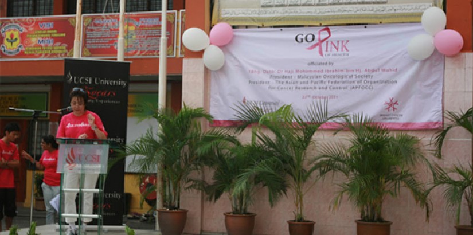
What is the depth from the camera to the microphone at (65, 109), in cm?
766.0
